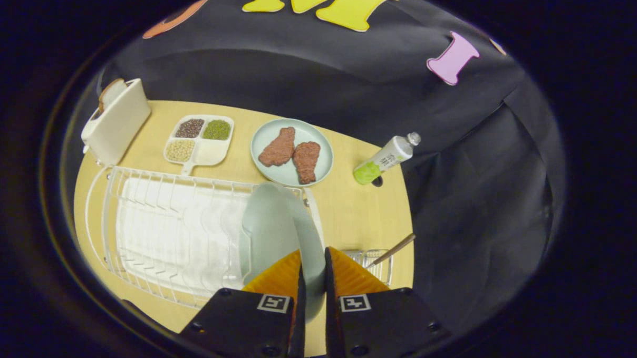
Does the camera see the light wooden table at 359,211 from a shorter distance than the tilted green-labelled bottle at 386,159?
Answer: no
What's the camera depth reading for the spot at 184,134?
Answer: 32.5 centimeters
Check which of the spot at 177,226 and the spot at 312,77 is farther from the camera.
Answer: the spot at 312,77
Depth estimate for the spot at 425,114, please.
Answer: 52.6 centimeters
